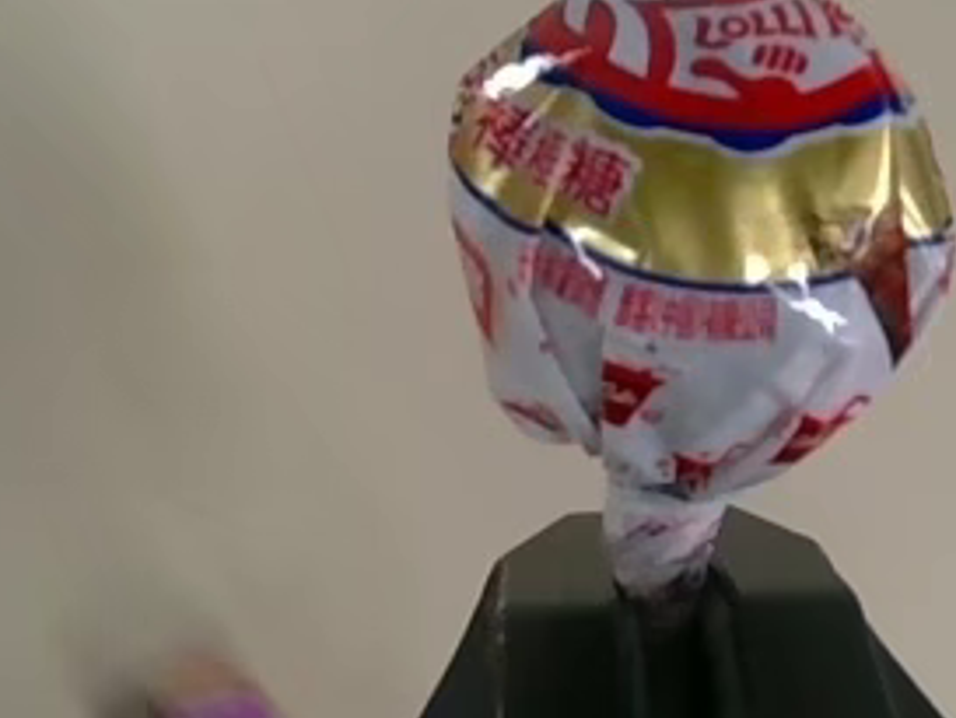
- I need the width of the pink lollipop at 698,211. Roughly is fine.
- Best guess: 3 cm.
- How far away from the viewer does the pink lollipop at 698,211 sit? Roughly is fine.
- Close to 7 cm.
